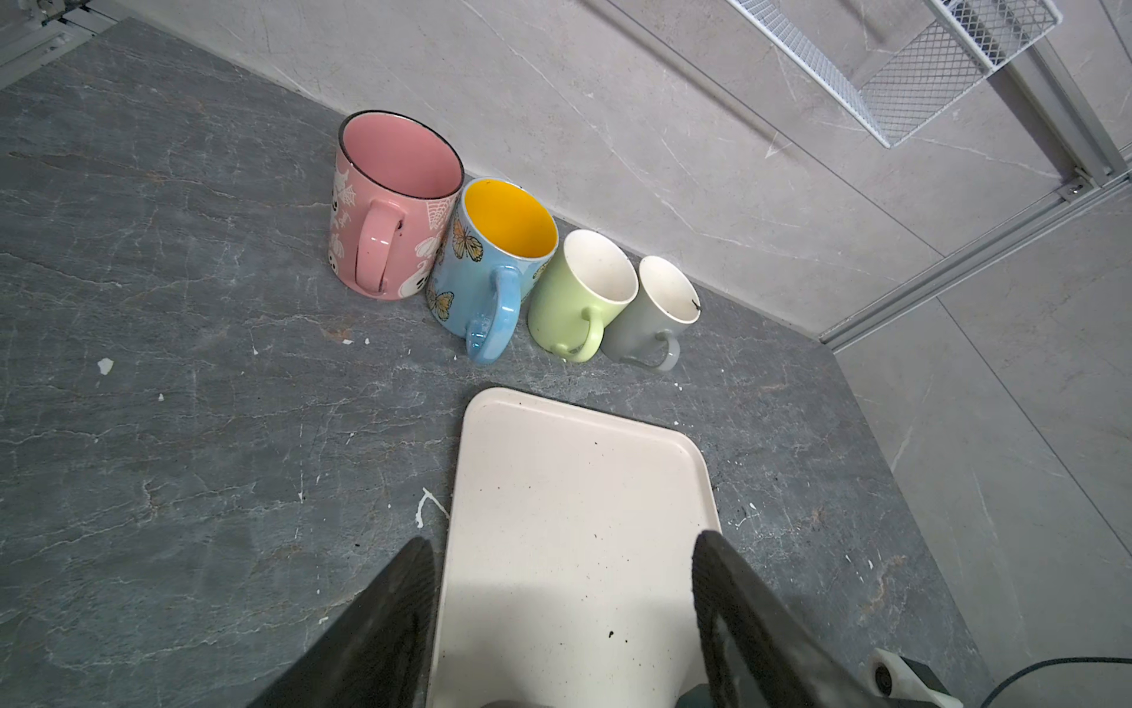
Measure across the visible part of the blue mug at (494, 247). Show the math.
True size ≈ 13.4 cm
Edges: (451, 332), (524, 190)
Size in the image = √((524 - 451)² + (332 - 190)²) = 160 px
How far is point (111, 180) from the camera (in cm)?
29.2
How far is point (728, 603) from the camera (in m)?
0.077
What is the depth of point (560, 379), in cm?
40.9
